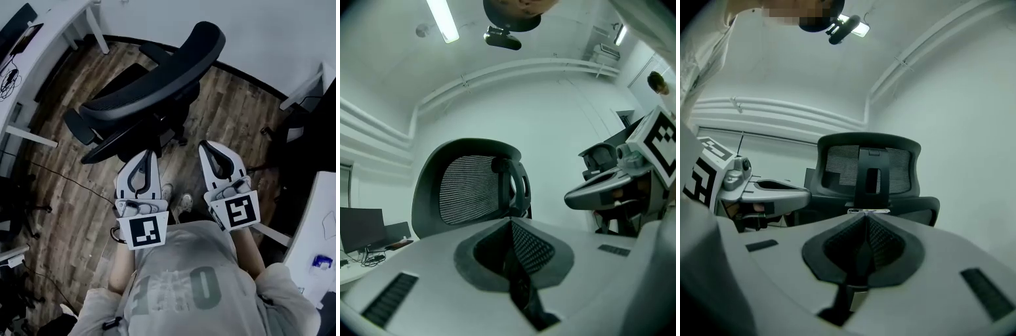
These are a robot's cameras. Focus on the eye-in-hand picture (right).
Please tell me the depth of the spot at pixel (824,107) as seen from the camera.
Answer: around 198 centimeters
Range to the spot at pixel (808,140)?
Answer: around 189 centimeters
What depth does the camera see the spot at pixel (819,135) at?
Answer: around 187 centimeters
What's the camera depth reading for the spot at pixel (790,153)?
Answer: around 184 centimeters
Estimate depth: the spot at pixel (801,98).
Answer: around 182 centimeters
